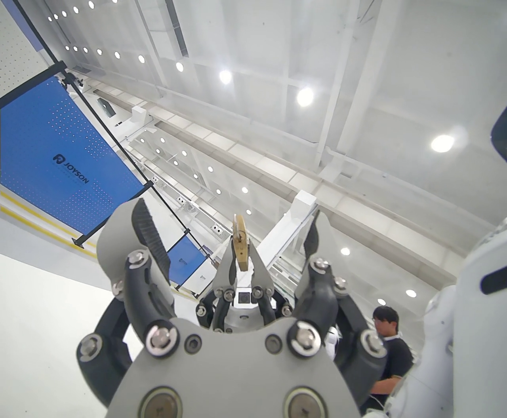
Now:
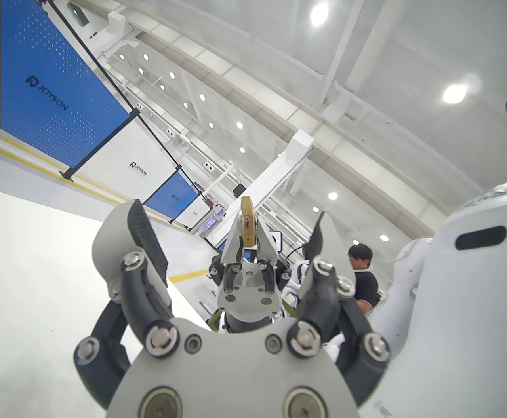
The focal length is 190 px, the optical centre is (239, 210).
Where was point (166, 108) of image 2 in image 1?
[179, 179]
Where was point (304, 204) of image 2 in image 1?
hidden
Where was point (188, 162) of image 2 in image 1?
[197, 226]
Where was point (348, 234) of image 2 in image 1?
[371, 293]
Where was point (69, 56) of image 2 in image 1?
[95, 139]
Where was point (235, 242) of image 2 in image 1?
moved
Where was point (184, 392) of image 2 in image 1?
on the gripper
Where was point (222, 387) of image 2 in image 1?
on the gripper
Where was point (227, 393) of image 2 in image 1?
on the gripper
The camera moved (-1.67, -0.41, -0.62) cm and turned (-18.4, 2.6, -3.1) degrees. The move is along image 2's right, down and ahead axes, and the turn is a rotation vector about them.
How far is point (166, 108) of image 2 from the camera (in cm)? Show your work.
Match in image 1: (179, 179)
Lens distortion: small
Corrected for the turn = (179, 179) rotated by (18.4, -2.6, 3.1) degrees = (165, 105)
Shift in y = 105 - 108 = -3 px, too small to triangulate
Depth by eye ≈ 743.4 cm
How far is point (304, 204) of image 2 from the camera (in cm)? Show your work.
Match in image 1: hidden, so can't triangulate
Depth by eye ≈ 710.0 cm
